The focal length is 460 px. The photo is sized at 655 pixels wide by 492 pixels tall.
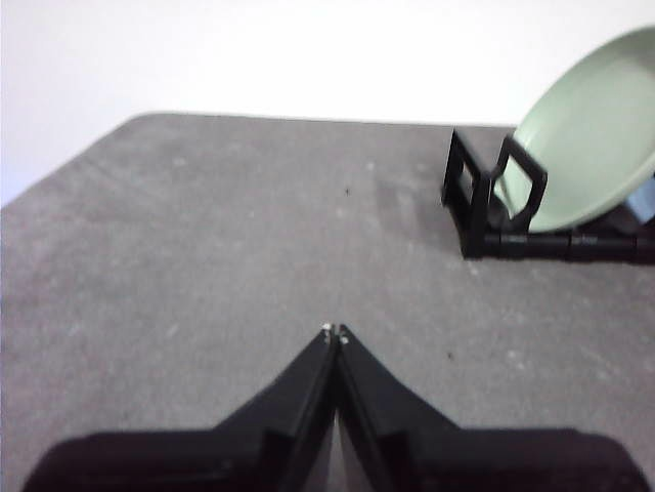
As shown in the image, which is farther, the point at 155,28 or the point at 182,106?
the point at 182,106

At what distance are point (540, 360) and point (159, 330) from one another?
0.255 metres

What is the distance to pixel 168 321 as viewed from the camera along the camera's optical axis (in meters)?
0.326

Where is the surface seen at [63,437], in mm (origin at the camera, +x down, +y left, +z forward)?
(100, 143, 246)

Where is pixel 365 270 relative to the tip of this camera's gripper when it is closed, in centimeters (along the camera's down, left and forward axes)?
(-0.7, -2.6, 25.6)

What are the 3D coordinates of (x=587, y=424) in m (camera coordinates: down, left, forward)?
(0.100, -0.143, 0.263)

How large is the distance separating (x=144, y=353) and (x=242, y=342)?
6.1 centimetres

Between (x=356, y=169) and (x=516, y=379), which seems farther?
(x=356, y=169)

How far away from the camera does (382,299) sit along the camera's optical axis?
35.5cm

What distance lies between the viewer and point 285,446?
0.221 ft

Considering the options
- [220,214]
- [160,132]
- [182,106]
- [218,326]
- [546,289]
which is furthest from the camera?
[182,106]

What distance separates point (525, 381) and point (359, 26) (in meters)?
0.586

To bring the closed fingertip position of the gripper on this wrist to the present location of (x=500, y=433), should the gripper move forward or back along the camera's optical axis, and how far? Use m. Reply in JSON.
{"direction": "back", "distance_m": 0.076}

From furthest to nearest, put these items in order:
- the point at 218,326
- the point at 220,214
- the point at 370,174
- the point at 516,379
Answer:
the point at 370,174, the point at 220,214, the point at 218,326, the point at 516,379

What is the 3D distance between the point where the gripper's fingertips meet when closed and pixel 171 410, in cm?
17.2

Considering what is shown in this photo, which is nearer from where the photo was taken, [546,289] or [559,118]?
[546,289]

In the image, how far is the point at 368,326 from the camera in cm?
32.8

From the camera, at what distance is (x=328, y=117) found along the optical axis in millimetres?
768

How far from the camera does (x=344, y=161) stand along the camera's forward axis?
60.2 centimetres

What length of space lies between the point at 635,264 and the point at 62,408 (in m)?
0.445

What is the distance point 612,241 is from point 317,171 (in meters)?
0.322

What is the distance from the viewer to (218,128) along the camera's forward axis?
0.702m

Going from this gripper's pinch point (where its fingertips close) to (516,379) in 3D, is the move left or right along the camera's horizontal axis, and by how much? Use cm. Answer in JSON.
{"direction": "right", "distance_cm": 11.3}

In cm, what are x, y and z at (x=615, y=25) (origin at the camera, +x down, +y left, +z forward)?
(-32.7, -41.4, 68.7)

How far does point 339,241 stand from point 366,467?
0.347 metres

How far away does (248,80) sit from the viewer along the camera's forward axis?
0.741 m

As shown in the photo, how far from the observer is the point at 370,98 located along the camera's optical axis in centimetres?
75.2
